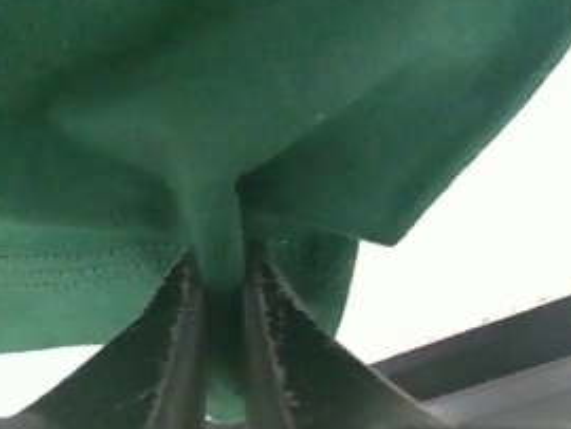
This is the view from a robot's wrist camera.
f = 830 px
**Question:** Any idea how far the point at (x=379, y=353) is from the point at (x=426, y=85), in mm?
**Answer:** ~80 mm

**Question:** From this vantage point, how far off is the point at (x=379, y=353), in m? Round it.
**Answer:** ~0.19 m

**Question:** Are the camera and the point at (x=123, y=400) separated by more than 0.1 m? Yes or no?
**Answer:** no

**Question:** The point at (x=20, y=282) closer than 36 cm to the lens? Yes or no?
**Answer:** yes

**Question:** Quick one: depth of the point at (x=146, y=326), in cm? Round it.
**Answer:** ~11 cm

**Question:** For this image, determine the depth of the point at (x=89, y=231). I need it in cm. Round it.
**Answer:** ~15 cm

